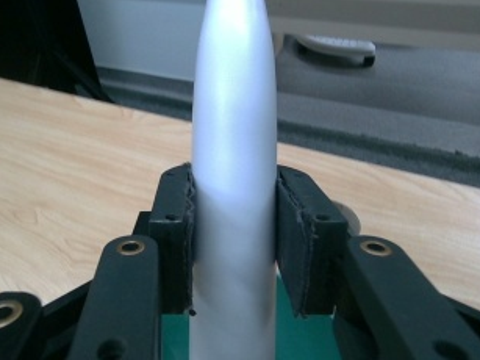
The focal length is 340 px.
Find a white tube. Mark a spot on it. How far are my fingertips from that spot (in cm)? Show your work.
Where the fingertips would meet: at (229, 191), depth ≈ 11.2 cm
White tube: at (233, 143), depth ≈ 8.8 cm
Ahead = object depth - fingertip depth = 8.8 - 11.2 = -2.4 cm
Right of the fingertips ≈ -0.1 cm
Down from the fingertips ≈ -1.4 cm
Distance = √(ahead² + right² + down²) = √((-2.4)² + (-0.1)² + (-1.4)²) = 2.8 cm
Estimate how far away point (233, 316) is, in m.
0.09
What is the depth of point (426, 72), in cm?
155.4
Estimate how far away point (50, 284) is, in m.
0.26
